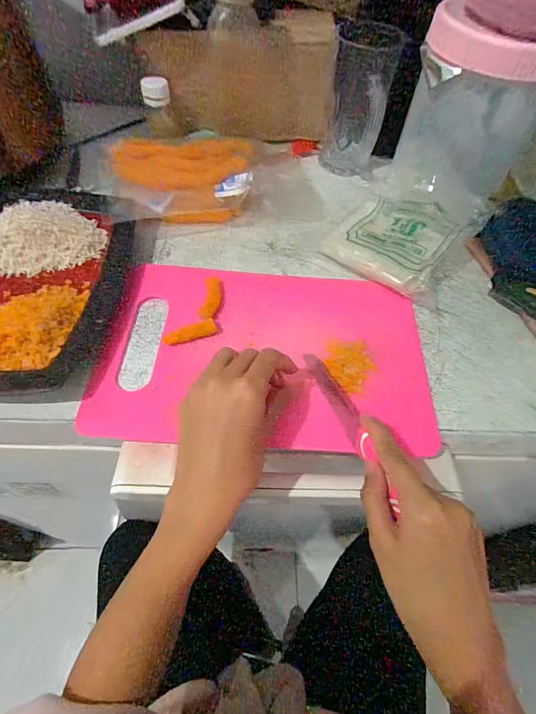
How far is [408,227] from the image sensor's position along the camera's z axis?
397mm

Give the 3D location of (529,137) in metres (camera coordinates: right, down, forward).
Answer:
(0.270, -0.225, 0.399)

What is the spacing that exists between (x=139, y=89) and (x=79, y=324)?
322mm

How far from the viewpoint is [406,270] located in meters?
0.376

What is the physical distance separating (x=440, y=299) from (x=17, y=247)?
0.427 metres

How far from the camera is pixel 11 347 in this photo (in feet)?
0.985

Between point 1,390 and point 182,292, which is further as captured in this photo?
point 182,292

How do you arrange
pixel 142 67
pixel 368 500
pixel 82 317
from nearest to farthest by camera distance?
pixel 368 500, pixel 82 317, pixel 142 67

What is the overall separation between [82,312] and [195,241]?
150mm

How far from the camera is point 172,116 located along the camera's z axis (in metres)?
0.496

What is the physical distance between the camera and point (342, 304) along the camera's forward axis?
1.280 ft

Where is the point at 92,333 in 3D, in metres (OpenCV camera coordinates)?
(-0.155, -0.019, 0.335)

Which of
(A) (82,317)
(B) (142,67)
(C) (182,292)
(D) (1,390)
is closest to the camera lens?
(D) (1,390)

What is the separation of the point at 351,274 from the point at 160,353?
0.211 m

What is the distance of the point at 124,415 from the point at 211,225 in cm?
24.5

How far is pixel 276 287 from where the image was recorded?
0.395m

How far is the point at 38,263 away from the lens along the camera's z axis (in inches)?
15.09

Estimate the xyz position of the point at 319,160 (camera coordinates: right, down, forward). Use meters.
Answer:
(0.071, -0.263, 0.522)

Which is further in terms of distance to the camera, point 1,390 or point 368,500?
point 1,390

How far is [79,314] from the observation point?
0.339 m

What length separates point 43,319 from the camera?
318mm

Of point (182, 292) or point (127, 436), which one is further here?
point (182, 292)

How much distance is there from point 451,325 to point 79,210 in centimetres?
40.3
